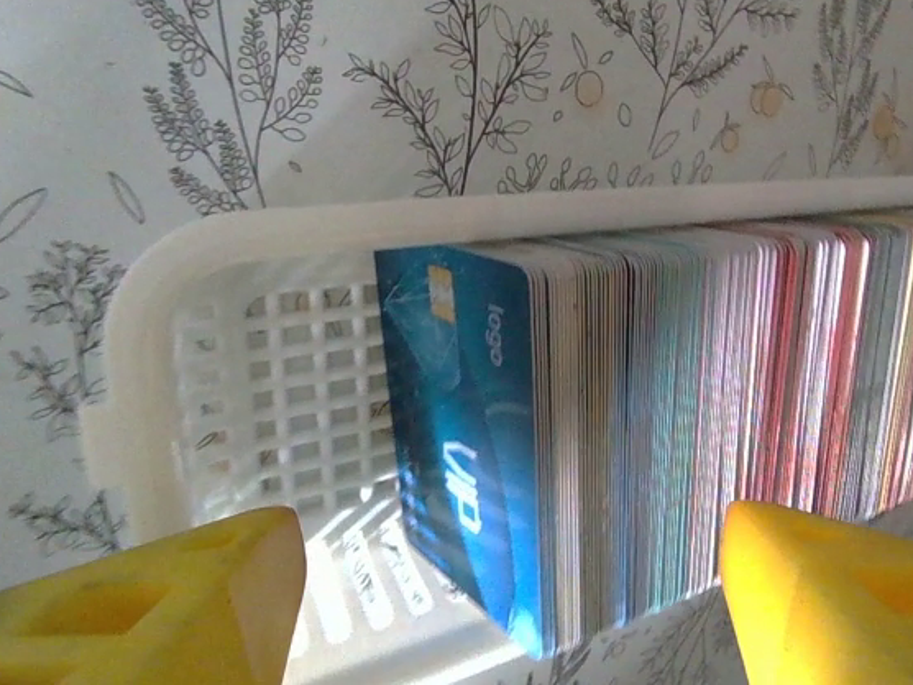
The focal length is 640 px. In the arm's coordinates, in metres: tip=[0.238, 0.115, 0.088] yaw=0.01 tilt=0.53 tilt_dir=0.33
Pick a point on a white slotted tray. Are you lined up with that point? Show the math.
White slotted tray: at (238, 373)
Spot straight below the gripper: (361, 368)
Gap right in the image ~ -0.028 m
Gap up in the image ~ 0.003 m
Image right, in the arm's axes = (cos(yaw), sin(yaw)) = (cos(0.01), sin(0.01)) = (1.000, 0.010)
Image up, in the arm's axes = (-sin(yaw), cos(yaw)) = (-0.010, 1.000)
Move = gap right * image right + gap up * image up = -0.028 * (1.000, 0.010) + 0.003 * (-0.010, 1.000) = (-0.028, 0.003) m
Target = tip + move = (0.238, 0.115) + (-0.028, 0.003) = (0.210, 0.118) m
Distance to move = sqrt((-0.028)**2 + 0.003**2) = 0.028 m
Lined up (within 0.02 m)? 0.028 >= 0.02, so no
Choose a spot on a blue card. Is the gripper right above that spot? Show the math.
Blue card: at (470, 422)
Spot straight below the gripper: (361, 368)
Gap right in the image ~ 0.011 m
Gap up in the image ~ -0.002 m
Image right, in the arm's axes = (cos(yaw), sin(yaw)) = (cos(0.01), sin(0.01)) = (1.000, 0.010)
Image up, in the arm's axes = (-sin(yaw), cos(yaw)) = (-0.010, 1.000)
Move = gap right * image right + gap up * image up = 0.011 * (1.000, 0.010) + (-0.002) * (-0.010, 1.000) = (0.011, -0.002) m
Target = tip + move = (0.238, 0.115) + (0.011, -0.002) = (0.249, 0.113) m
Distance to move = sqrt(0.011**2 + (-0.002)**2) = 0.011 m
Lined up (within 0.02 m)? 0.011 < 0.02, so yes
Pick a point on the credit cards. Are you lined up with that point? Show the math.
Credit cards: at (715, 390)
Spot straight below the gripper: (361, 368)
Gap right in the image ~ 0.058 m
Gap up in the image ~ 0.002 m
Image right, in the arm's axes = (cos(yaw), sin(yaw)) = (cos(0.01), sin(0.01)) = (1.000, 0.010)
Image up, in the arm's axes = (-sin(yaw), cos(yaw)) = (-0.010, 1.000)
Move = gap right * image right + gap up * image up = 0.058 * (1.000, 0.010) + 0.002 * (-0.010, 1.000) = (0.058, 0.003) m
Target = tip + move = (0.238, 0.115) + (0.058, 0.003) = (0.296, 0.118) m
Distance to move = sqrt(0.058**2 + 0.003**2) = 0.058 m
Lined up (within 0.02 m)? 0.058 >= 0.02, so no
